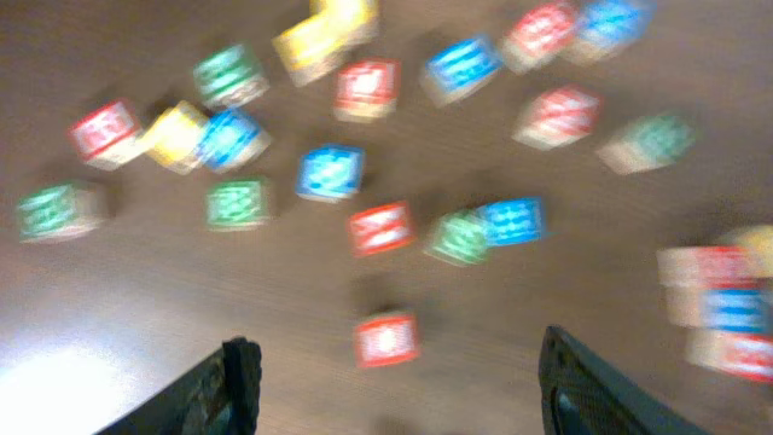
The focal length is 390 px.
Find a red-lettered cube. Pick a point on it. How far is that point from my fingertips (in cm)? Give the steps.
Where the fingertips would meet: at (383, 357), depth ≈ 9.5 cm
Red-lettered cube: at (384, 334), depth ≈ 27.9 cm
Ahead = object depth - fingertip depth = 27.9 - 9.5 = 18.4 cm
Right of the fingertips ≈ -0.1 cm
Down from the fingertips ≈ 4.9 cm
Straight-line distance = √(ahead² + right² + down²) = √(18.4² + (-0.1)² + 4.9²) = 19.0 cm
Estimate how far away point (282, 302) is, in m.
0.311
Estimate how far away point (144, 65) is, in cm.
32.6
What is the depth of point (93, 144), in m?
0.292
